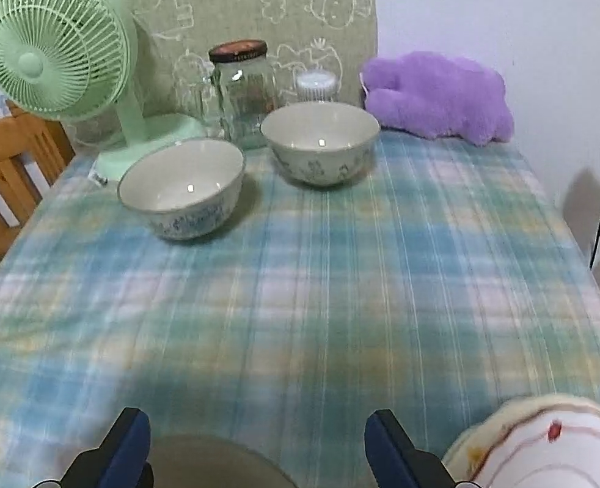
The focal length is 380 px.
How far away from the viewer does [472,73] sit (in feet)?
1.514

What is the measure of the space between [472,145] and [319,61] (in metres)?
0.255

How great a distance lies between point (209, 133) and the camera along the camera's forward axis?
21.62 inches

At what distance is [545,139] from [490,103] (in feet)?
0.698

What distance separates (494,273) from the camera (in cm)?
32.7

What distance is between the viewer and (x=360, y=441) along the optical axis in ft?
0.735

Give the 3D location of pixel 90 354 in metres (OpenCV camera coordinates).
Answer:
(-0.181, 0.090, 0.278)

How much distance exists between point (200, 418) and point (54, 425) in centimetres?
12.9

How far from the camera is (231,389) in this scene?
0.255m

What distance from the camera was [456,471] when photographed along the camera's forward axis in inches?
6.63

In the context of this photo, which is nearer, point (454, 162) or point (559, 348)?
point (559, 348)

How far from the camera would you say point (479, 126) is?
0.480 m

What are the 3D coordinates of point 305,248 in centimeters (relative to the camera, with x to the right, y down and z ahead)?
(0.5, 0.4, 35.4)

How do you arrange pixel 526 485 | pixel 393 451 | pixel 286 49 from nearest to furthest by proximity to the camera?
pixel 393 451 < pixel 526 485 < pixel 286 49

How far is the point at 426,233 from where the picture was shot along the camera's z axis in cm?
36.6

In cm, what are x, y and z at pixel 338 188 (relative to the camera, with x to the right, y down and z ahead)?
(4.3, -6.3, 42.2)

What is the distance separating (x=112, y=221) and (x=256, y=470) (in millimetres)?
359

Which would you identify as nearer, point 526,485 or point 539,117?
point 526,485

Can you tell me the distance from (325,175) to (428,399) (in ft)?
0.768

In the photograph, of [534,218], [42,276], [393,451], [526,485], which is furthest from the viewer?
[534,218]

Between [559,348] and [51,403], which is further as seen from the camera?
[559,348]

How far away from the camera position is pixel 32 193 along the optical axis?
66.7 cm

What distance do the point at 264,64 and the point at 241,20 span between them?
5.31 inches
